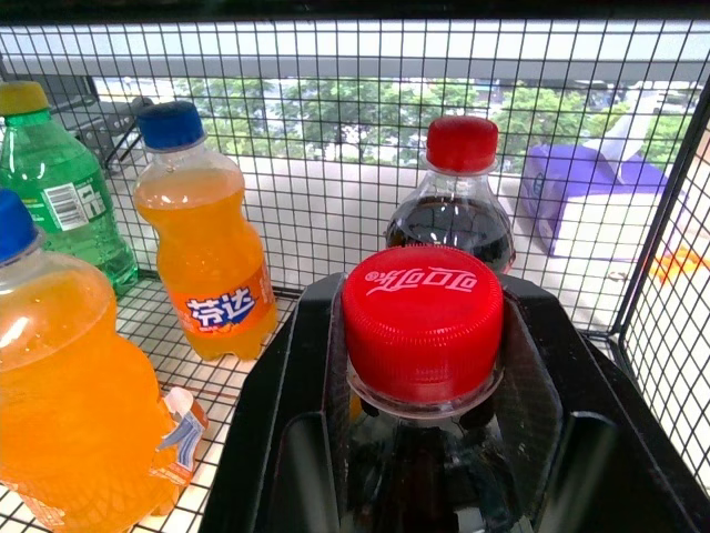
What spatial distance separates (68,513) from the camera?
17.4 cm

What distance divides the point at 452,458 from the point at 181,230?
19.1 centimetres

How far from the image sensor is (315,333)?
0.242 feet

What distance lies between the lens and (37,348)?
14.3 centimetres

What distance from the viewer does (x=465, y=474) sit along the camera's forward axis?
0.087m

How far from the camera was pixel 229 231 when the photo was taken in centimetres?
24.9

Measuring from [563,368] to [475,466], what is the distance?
3.4 cm

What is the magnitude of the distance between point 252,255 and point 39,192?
146mm

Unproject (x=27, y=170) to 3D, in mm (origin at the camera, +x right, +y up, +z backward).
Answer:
(-205, 60, -276)

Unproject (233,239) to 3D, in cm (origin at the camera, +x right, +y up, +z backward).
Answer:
(-6.7, 1.5, -25.4)

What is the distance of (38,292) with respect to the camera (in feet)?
0.477

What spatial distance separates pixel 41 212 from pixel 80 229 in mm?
27

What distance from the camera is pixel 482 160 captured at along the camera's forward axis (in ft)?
0.594

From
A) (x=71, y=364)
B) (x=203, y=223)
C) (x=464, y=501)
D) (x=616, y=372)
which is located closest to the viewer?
(x=616, y=372)

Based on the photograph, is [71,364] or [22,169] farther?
[22,169]

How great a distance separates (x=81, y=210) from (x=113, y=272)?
5.8 cm

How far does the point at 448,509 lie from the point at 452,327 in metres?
0.040

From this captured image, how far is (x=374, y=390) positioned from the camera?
0.269ft

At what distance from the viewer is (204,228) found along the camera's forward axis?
237 millimetres

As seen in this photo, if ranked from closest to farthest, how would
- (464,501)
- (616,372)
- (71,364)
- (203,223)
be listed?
(616,372) < (464,501) < (71,364) < (203,223)

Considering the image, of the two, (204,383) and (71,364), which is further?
(204,383)

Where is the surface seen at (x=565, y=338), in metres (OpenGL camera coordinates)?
(0.035, -0.012, -0.071)

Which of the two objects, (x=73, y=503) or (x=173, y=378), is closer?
(x=73, y=503)
